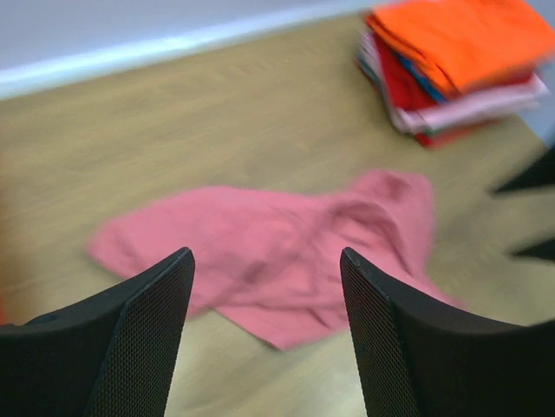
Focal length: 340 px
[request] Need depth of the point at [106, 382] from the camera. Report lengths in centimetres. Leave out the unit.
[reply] 8
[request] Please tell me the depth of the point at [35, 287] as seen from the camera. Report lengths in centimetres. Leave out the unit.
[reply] 36
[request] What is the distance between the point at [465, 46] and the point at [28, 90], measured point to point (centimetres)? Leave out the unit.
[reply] 61
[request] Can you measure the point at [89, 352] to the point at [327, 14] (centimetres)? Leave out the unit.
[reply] 73
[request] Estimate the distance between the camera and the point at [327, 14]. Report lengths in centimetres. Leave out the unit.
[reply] 65
